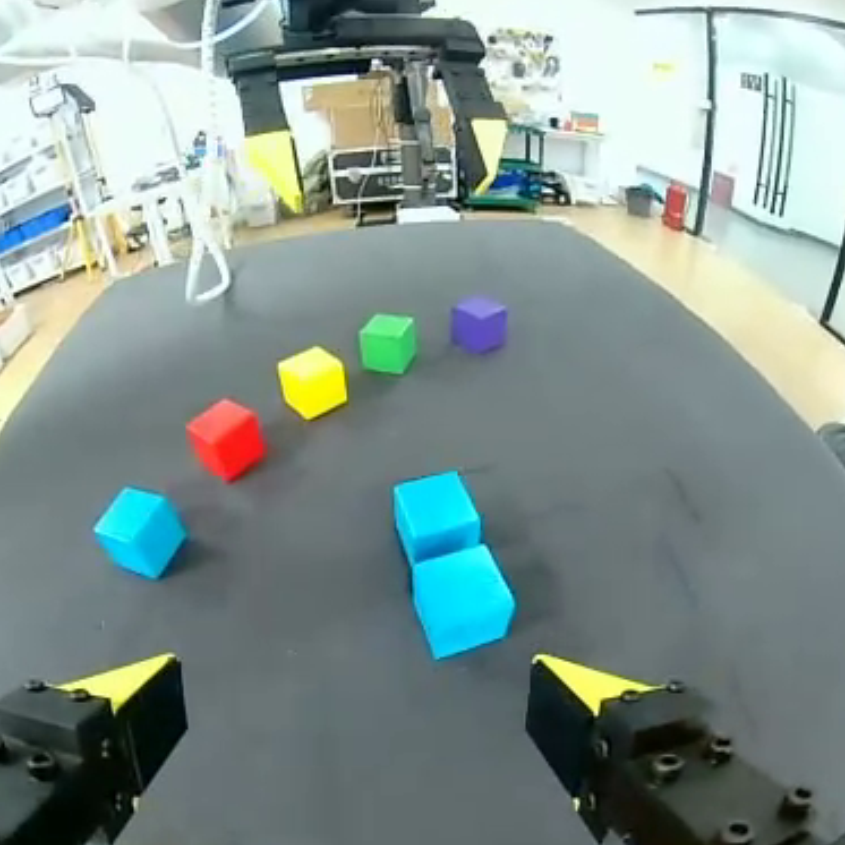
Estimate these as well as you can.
- Measure the width of the yellow cube @ (316,386) from the image.
- 1.6 inches.
- Which sits closer to the camera, the green cube @ (386,340) or the red cube @ (225,433), in this frame?
- The red cube.
- How far away from the viewer does the yellow cube @ (316,386) sit?
- 11.2 inches.
